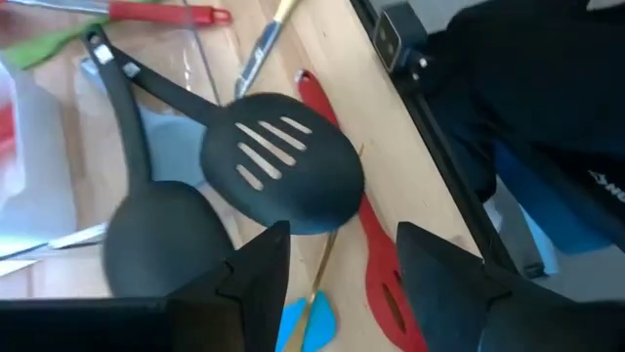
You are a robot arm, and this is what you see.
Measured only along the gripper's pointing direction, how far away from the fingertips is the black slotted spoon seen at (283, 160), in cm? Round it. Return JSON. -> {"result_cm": 5}
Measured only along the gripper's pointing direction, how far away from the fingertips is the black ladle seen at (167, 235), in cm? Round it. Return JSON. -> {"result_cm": 5}
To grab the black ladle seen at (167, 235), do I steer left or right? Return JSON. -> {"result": "left"}
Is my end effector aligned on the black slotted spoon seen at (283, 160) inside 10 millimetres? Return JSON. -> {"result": false}
